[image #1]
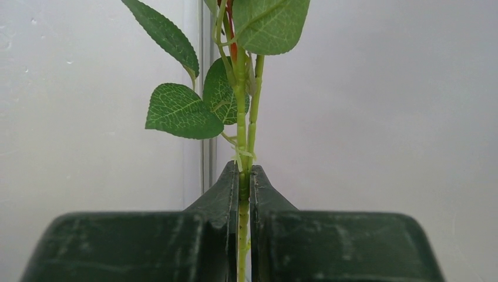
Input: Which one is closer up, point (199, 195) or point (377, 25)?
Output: point (377, 25)
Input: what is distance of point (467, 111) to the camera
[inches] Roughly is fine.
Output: 11 inches
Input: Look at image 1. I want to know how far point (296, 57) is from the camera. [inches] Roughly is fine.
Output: 14 inches
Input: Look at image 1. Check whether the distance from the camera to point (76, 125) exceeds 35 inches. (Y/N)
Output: N
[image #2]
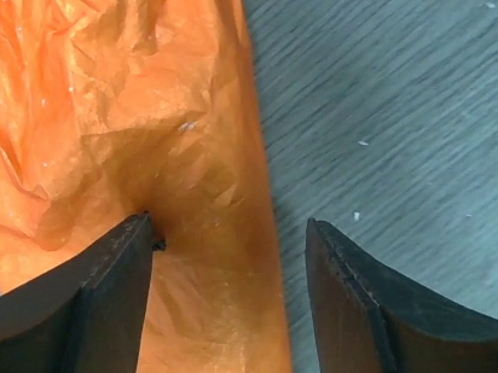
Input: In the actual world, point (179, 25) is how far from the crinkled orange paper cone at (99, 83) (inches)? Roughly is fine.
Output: 1 inch
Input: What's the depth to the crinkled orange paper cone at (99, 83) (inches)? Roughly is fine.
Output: 5 inches
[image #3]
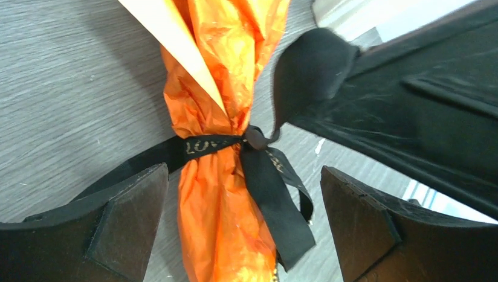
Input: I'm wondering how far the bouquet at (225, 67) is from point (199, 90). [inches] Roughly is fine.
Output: 1 inch
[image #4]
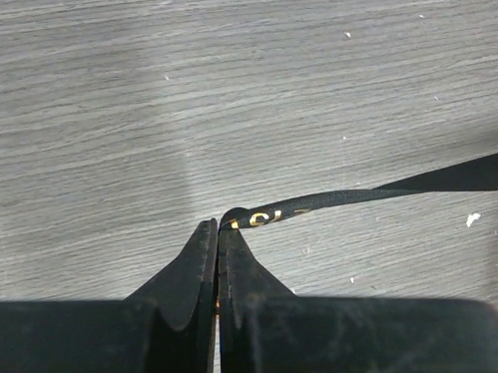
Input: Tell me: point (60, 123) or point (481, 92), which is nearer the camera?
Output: point (60, 123)
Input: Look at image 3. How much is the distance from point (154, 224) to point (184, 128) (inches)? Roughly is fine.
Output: 3 inches
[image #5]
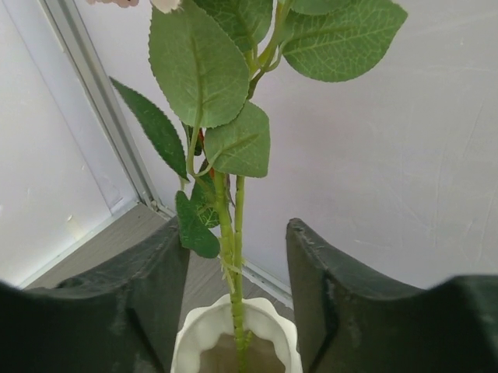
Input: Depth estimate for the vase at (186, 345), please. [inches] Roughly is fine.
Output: 7 inches
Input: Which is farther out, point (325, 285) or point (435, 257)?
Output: point (435, 257)
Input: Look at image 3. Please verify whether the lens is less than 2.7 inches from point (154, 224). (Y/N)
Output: N
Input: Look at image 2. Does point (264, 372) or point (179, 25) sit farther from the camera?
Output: point (264, 372)
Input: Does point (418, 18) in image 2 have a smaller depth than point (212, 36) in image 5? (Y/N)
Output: N
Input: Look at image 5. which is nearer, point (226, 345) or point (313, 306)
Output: point (313, 306)
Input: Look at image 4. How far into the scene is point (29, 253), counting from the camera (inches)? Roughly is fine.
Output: 8 inches
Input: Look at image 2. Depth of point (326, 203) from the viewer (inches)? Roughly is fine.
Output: 7 inches
